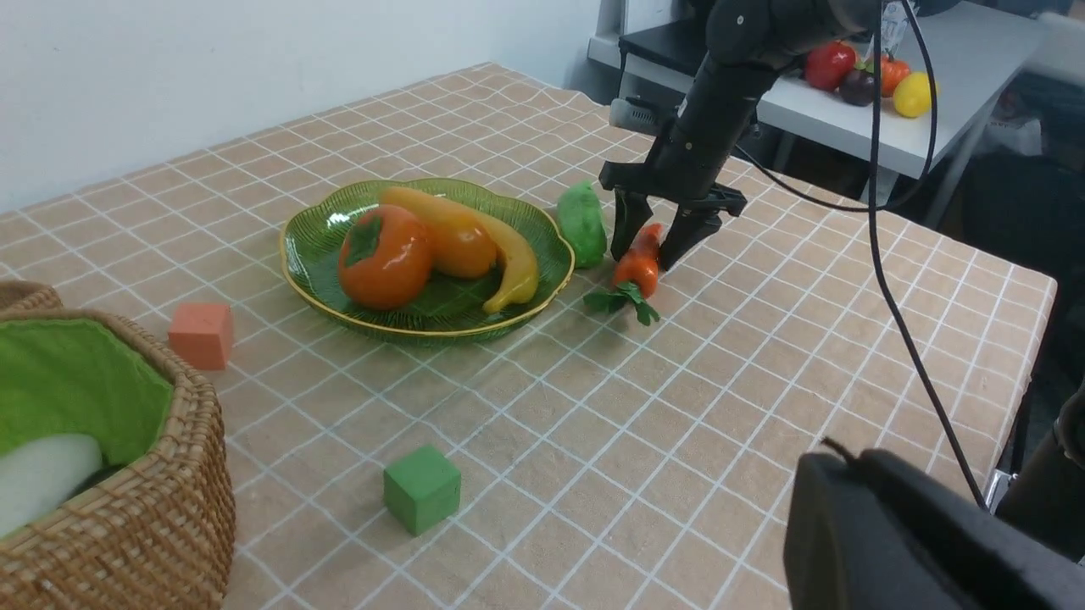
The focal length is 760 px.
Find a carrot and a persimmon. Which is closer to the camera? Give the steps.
Carrot: at (634, 282), depth ≈ 69.7 cm
Persimmon: at (386, 255), depth ≈ 61.9 cm
Compare the depths: 61.9 < 69.7
Closer: persimmon
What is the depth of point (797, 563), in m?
0.111
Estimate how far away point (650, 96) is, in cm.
138.6
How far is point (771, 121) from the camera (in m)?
1.292
